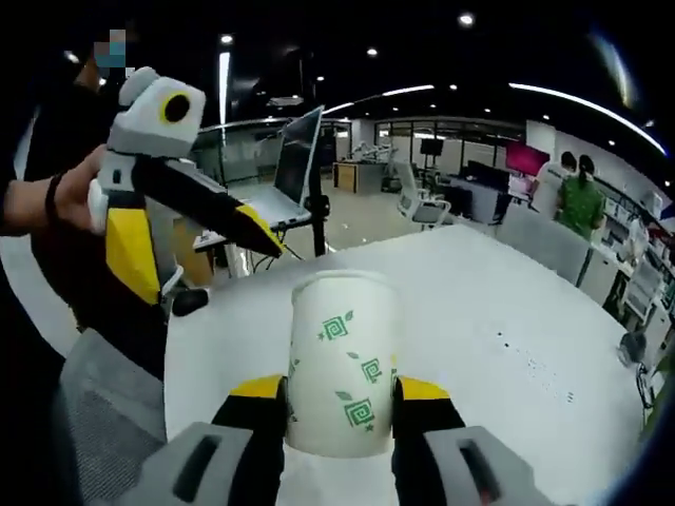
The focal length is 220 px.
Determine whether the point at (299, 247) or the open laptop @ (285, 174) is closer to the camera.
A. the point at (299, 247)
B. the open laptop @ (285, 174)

B.

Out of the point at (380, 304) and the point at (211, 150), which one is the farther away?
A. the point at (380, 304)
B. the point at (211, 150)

B.

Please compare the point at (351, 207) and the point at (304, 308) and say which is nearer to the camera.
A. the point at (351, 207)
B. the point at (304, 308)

B.

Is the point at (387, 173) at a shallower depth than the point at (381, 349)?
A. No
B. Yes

A.

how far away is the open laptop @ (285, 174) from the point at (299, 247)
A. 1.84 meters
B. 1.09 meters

A.

